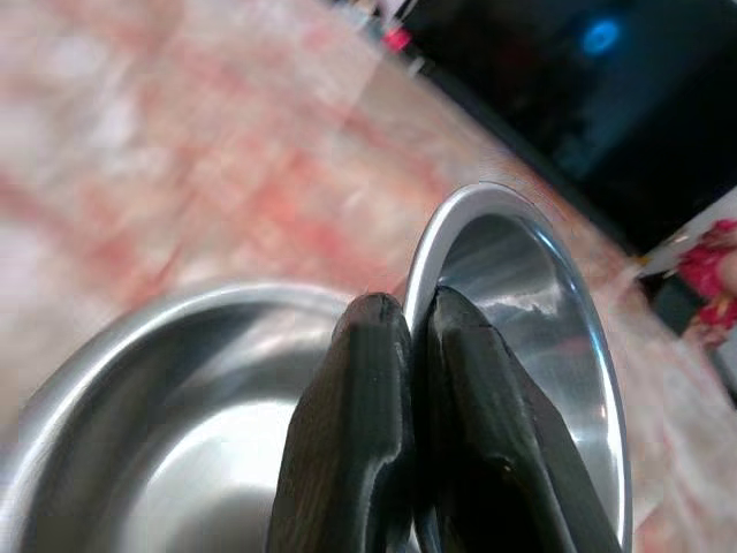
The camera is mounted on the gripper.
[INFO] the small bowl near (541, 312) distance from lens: 0.172 m
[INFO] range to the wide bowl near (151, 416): 0.140 m
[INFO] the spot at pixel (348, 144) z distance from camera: 0.436 m
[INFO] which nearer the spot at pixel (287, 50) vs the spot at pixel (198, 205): The spot at pixel (198, 205)
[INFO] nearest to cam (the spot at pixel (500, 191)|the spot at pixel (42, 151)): The spot at pixel (500, 191)
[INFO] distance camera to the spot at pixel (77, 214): 0.209 m
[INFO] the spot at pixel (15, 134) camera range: 0.219 m
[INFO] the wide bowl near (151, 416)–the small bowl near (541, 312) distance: 0.136 m
